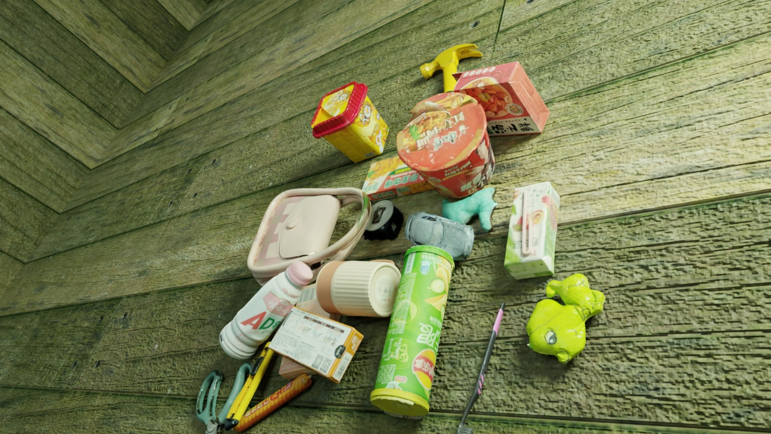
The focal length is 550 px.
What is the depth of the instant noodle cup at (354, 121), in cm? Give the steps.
Opposite edges: (329, 91), (365, 159)
Actual size across the view: about 15.0 cm
Size in pixels = sqrt((365 - 329)^2 + (159 - 91)^2) = 77 px
Depth = focal length * actual size / size in pixels = 550 * 15.0 / 77 = 107.1 cm
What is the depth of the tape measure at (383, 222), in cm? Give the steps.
Opposite edges: (368, 224), (403, 224)
Actual size across the view: about 5.8 cm
Size in pixels = 403 - 368 = 35 px
Depth = focal length * actual size / size in pixels = 550 * 5.8 / 35 = 91.1 cm
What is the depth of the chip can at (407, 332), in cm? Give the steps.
Opposite edges: (437, 247), (396, 417)
Actual size across the view: about 22.5 cm
Size in pixels = sqrt((437 - 396)^2 + (417 - 247)^2) = 175 px
Depth = focal length * actual size / size in pixels = 550 * 22.5 / 175 = 70.7 cm
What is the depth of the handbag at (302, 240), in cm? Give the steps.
Opposite edges: (255, 236), (362, 236)
Actual size across the view: about 18.6 cm
Size in pixels = 362 - 255 = 107 px
Depth = focal length * actual size / size in pixels = 550 * 18.6 / 107 = 95.6 cm
